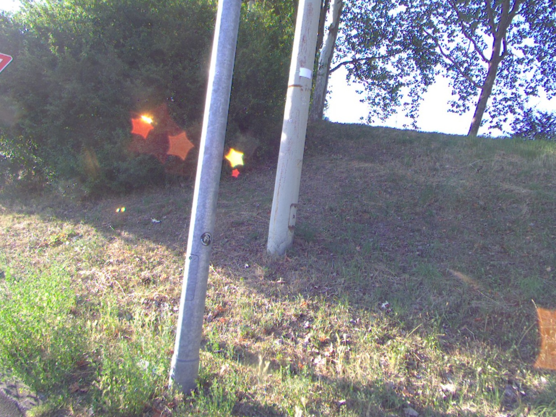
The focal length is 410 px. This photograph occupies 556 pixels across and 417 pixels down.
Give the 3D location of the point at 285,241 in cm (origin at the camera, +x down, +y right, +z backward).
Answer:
(44, 11, -556)

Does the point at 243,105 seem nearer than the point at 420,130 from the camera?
Yes

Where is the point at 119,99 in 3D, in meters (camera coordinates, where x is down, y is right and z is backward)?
(-2.24, -3.36, -8.78)

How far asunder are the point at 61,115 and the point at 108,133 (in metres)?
1.28

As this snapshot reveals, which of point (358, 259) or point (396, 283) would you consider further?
point (358, 259)

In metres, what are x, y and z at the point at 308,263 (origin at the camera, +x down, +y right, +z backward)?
(0.70, 0.41, -5.29)

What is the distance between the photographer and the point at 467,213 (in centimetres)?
693

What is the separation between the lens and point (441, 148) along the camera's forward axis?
34.2ft

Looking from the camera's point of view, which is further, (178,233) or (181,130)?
(181,130)

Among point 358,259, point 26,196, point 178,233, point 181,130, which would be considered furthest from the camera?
point 26,196

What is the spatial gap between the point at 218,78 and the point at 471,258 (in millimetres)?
4367

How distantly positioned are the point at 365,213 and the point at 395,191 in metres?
1.39

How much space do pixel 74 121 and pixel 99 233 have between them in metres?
3.36

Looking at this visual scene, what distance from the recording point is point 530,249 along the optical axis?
557 centimetres

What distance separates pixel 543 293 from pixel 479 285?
639mm

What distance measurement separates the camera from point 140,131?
31.0 ft

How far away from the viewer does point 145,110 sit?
9331mm

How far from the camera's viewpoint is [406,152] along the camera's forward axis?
34.4 ft

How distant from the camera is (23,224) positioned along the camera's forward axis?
783 cm

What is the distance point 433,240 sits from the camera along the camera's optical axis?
19.8ft

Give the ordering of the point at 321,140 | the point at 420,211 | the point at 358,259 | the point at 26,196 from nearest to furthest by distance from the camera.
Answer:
the point at 358,259 → the point at 420,211 → the point at 26,196 → the point at 321,140

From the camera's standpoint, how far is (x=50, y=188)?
29.7 ft

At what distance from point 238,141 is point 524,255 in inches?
259
